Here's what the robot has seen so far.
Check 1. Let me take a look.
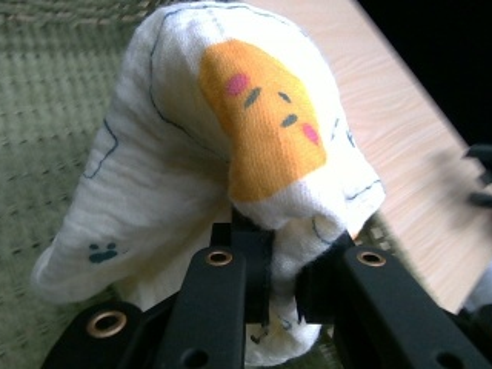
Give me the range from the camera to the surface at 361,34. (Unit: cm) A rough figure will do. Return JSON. {"value_cm": 60}
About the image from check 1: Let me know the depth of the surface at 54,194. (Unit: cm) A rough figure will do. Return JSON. {"value_cm": 23}
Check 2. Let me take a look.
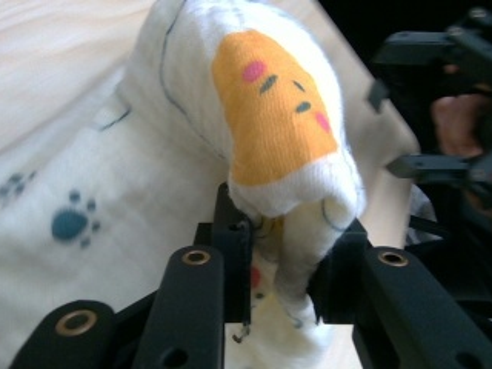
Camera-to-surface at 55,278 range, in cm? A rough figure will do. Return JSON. {"value_cm": 12}
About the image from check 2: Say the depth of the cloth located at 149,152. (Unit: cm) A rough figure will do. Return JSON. {"value_cm": 16}
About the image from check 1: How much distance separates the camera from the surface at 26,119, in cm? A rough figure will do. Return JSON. {"value_cm": 24}
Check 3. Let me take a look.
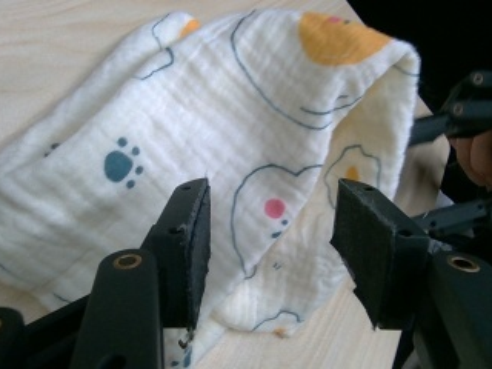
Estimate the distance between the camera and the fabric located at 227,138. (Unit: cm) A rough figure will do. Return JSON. {"value_cm": 14}
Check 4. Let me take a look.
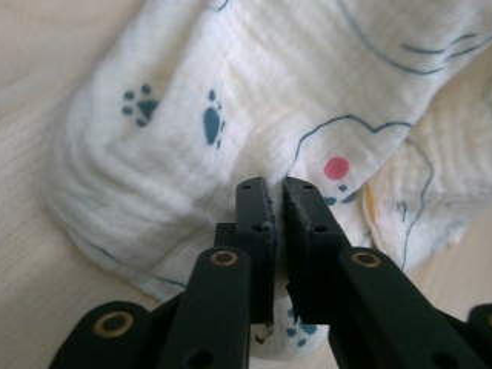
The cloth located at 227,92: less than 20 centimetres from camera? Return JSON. {"value": true}
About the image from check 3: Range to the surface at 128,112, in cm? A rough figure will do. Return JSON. {"value_cm": 13}
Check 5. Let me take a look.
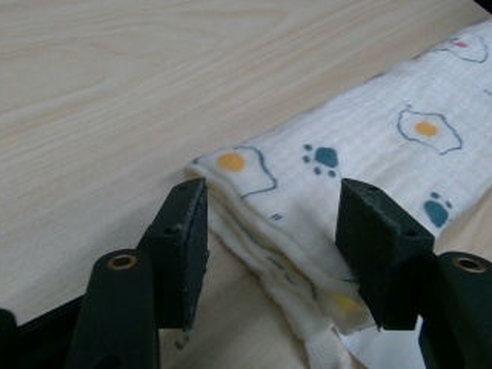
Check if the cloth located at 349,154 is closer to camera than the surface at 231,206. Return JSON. {"value": false}
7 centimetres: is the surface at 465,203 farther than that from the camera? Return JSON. {"value": true}
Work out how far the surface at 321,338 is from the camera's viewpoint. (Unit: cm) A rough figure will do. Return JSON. {"value_cm": 11}
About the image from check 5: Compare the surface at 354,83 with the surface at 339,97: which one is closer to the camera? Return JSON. {"value": "surface at 339,97"}
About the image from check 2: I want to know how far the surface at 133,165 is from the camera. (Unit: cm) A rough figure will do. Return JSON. {"value_cm": 15}
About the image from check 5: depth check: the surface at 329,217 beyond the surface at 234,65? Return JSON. {"value": false}
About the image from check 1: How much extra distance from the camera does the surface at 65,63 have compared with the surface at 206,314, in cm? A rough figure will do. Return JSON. {"value_cm": 22}
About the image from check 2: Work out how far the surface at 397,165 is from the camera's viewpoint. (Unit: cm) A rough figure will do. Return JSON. {"value_cm": 20}
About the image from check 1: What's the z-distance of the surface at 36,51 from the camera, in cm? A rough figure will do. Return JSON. {"value_cm": 27}
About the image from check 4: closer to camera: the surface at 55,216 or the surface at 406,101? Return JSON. {"value": "surface at 55,216"}
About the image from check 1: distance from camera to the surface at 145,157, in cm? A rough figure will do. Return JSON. {"value_cm": 11}
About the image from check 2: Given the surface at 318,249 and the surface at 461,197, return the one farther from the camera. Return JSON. {"value": "surface at 461,197"}
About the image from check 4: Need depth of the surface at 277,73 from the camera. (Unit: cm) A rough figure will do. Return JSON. {"value_cm": 13}
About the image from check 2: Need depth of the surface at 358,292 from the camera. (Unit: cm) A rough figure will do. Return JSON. {"value_cm": 8}
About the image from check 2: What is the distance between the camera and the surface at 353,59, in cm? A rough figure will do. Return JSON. {"value_cm": 33}
